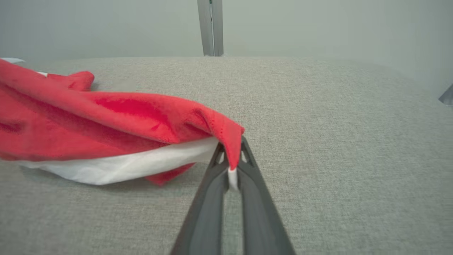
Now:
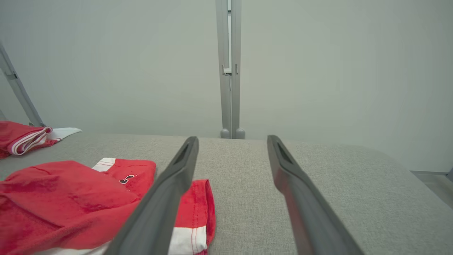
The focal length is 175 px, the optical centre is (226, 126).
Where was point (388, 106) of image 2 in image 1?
[394, 22]
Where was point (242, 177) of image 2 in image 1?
[229, 89]
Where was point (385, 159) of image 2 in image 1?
[395, 71]
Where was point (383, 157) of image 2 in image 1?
[392, 69]
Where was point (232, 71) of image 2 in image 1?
out of view
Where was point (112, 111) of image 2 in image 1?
[65, 40]
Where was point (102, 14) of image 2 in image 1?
out of view
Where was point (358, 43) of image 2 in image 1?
out of view
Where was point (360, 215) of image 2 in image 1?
[375, 122]
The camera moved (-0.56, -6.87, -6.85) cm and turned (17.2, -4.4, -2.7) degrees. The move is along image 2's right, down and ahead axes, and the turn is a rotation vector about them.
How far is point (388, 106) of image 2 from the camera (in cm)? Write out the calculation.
In image 1: (394, 22)
Lens distortion: too large to triangulate
Estimated depth ≈ 62.3 cm
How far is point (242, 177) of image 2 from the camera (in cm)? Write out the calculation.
In image 1: (229, 89)
Lens distortion: small
With the camera's turn undone = (229, 89) rotated by (-17.2, 4.4, 2.7) degrees = (243, 143)
Shift in y = 143 - 177 = -34 px
Pixels from centre = 143 - 126 = 17 px
Depth = (focal length × move down - pixels from centre × move ahead) / shift = (175 × (-6.87) - 17 × (-6.85)) / (-34) = (-1202.25 - (-116.45)) / (-34) = -1085.8 / (-34) = 31.9 cm
